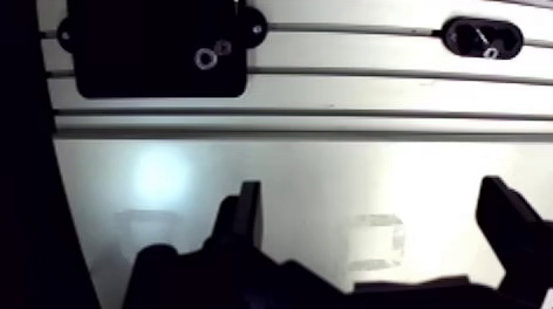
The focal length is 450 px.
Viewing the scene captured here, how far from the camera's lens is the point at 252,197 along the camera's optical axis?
151 millimetres

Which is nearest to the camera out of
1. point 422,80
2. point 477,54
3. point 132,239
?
point 477,54

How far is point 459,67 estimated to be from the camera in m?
0.491

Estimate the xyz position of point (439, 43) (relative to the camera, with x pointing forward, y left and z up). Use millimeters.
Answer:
(478, -186, 126)

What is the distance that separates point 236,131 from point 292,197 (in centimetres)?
11.1

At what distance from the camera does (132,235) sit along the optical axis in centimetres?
59.3

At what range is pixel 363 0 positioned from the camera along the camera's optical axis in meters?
0.457

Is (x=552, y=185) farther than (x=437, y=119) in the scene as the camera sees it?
Yes

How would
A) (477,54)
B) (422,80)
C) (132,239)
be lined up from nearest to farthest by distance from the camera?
(477,54) < (422,80) < (132,239)

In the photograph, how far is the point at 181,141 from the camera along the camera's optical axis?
1.710 feet

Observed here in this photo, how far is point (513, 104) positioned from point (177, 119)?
0.419 meters

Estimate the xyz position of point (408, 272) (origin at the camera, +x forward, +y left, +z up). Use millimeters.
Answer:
(633, -194, -176)

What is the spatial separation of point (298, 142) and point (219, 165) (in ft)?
0.323

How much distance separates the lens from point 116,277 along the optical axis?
0.634 metres

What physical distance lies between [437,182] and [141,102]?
15.12 inches

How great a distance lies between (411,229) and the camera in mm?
596

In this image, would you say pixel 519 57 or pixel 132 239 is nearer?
pixel 519 57

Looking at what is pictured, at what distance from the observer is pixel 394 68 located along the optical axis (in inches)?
19.39

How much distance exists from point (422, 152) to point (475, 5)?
191mm

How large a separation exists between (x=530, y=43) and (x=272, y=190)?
0.374 m

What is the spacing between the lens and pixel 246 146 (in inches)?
20.68

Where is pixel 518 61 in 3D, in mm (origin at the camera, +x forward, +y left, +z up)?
(485, -296, 112)
